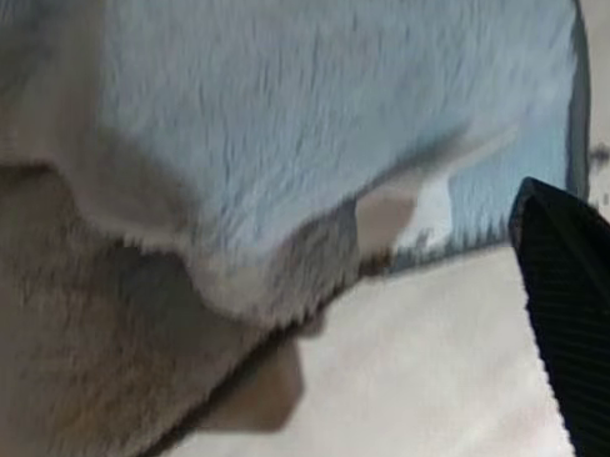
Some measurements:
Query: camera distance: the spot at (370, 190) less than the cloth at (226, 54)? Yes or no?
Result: no
